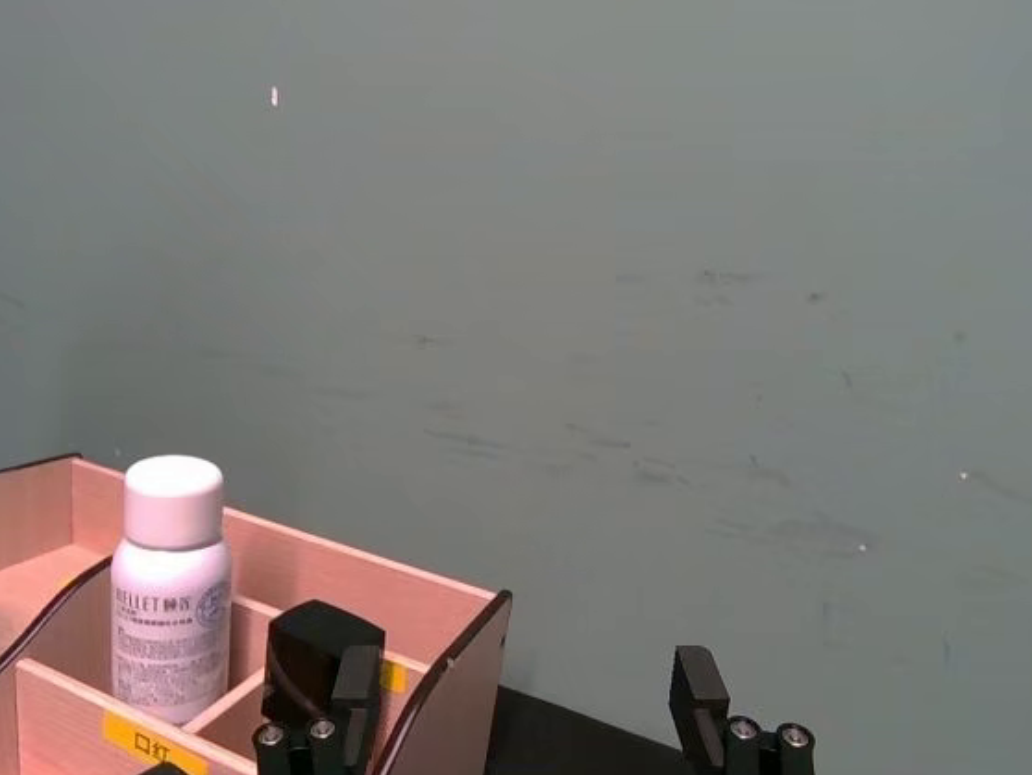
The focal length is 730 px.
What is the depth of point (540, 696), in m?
0.499
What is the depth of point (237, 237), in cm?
51.5
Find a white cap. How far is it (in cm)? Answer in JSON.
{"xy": [171, 492], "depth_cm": 26.7}
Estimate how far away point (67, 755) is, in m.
0.285
